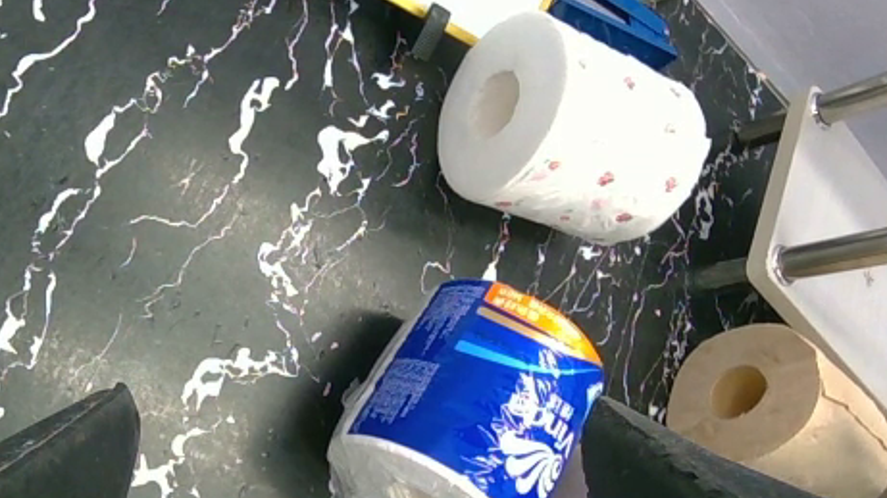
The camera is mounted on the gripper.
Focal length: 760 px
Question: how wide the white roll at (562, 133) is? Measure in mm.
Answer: 99

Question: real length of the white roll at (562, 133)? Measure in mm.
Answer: 152

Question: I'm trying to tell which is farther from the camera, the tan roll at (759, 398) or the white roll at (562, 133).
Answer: tan roll

